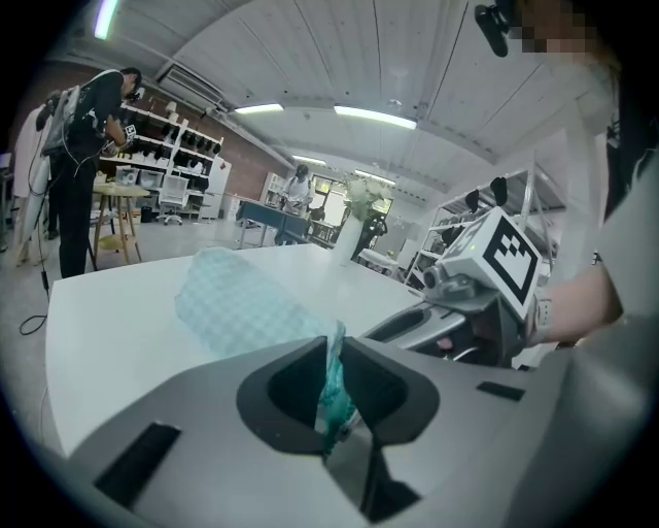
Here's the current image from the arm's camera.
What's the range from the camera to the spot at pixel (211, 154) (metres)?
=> The camera is 2.494 metres from the spot at pixel (211, 154).
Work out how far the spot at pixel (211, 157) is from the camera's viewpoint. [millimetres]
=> The depth is 2537 millimetres.
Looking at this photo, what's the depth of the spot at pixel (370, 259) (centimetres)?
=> Approximately 232.4 centimetres.
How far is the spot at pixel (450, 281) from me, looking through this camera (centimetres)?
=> Roughly 11.9 centimetres from the viewpoint.
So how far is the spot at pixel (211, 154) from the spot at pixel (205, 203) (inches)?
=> 44.5 inches
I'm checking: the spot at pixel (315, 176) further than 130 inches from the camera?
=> Yes
